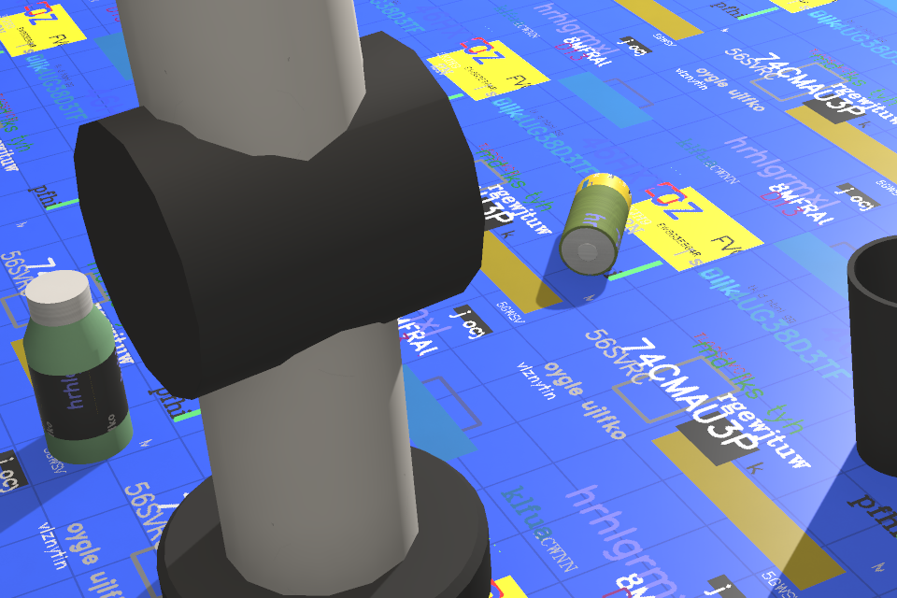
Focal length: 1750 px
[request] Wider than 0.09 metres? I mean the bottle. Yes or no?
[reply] no
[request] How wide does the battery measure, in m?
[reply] about 0.032 metres
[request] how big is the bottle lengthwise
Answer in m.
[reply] about 0.098 metres
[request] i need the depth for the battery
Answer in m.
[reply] about 0.964 metres
